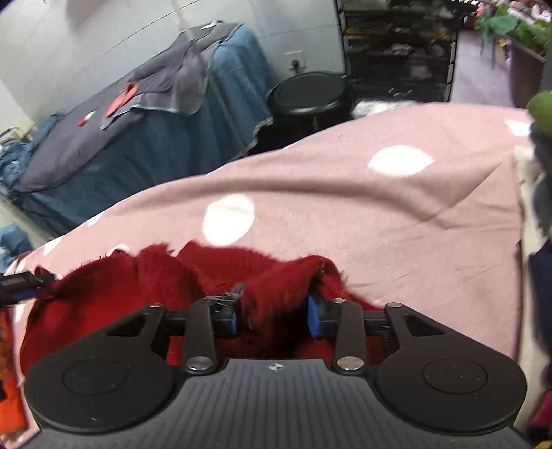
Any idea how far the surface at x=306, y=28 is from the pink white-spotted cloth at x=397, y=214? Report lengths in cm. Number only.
111.1
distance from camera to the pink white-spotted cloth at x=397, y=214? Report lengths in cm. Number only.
21.3
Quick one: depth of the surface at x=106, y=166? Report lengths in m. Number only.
0.808
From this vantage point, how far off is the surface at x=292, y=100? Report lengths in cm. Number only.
84.5
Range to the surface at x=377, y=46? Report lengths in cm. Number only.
56.7
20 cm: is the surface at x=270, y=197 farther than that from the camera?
Yes.
